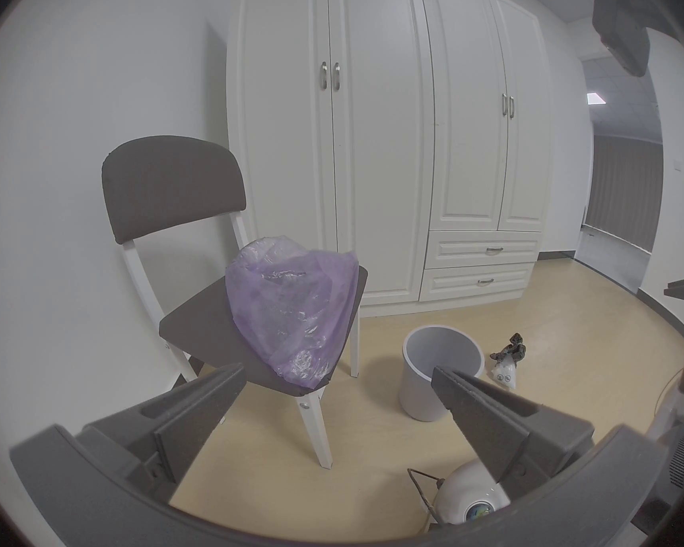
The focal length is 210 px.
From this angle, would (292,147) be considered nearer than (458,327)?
Yes

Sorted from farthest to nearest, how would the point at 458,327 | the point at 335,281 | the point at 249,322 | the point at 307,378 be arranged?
the point at 458,327, the point at 335,281, the point at 249,322, the point at 307,378

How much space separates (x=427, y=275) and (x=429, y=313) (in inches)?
9.54

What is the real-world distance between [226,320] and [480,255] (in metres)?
1.10

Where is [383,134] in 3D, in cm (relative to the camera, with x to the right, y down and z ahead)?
(15.8, -51.9, 67.0)

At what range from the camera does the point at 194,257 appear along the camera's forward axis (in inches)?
29.32

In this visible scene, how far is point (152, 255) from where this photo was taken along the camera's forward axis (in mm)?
519

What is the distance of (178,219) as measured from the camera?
1.181 ft

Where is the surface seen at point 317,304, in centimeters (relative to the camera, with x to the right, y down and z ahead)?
(-3.8, 4.7, 31.2)

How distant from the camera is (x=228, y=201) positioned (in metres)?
0.50

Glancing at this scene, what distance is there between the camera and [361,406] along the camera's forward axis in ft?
1.98

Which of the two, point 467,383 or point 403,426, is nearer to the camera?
point 467,383

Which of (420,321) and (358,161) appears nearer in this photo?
(358,161)

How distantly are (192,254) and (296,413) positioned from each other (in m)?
0.73

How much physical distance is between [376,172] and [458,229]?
1.495ft

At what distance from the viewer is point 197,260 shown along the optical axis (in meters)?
0.77

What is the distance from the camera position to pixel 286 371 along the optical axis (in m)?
0.21

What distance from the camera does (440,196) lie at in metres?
0.79

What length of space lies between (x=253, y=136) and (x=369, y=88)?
466mm

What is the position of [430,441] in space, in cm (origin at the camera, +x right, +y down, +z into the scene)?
(25.9, 49.4, 47.3)

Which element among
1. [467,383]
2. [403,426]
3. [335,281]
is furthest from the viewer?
[403,426]

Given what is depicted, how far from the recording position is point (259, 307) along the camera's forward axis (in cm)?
28.7

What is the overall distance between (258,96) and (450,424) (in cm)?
129.6
